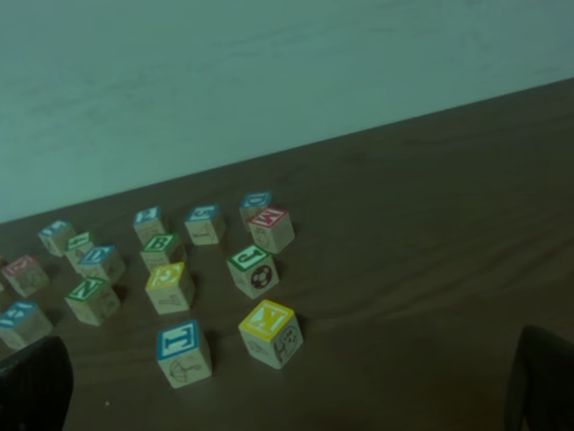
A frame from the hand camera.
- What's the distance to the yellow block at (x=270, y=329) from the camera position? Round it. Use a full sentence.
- The camera sees the yellow block at (x=270, y=329) at a depth of 29 cm.
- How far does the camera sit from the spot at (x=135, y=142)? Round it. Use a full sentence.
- In camera coordinates, the spot at (x=135, y=142) has a depth of 60 cm.
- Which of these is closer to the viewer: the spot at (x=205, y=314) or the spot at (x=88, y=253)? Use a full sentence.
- Between the spot at (x=205, y=314) and the spot at (x=88, y=253), the lens is nearest to the spot at (x=205, y=314).
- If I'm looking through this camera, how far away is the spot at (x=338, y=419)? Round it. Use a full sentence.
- Relative to the camera, the spot at (x=338, y=419) sits at a depth of 26 cm.
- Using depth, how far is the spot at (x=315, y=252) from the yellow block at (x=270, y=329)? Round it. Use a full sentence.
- The spot at (x=315, y=252) and the yellow block at (x=270, y=329) are 13 cm apart.
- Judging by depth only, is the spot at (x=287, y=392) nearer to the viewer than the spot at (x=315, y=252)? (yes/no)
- yes
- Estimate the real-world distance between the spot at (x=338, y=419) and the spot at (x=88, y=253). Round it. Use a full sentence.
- Measured in 3D, the distance from the spot at (x=338, y=419) to the spot at (x=88, y=253) is 30 cm.
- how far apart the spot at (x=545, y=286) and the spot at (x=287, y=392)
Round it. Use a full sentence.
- The estimated distance from the spot at (x=287, y=392) to the spot at (x=545, y=286) is 20 cm.
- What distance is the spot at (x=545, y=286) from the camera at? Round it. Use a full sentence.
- The camera's distance to the spot at (x=545, y=286) comes out to 31 cm.
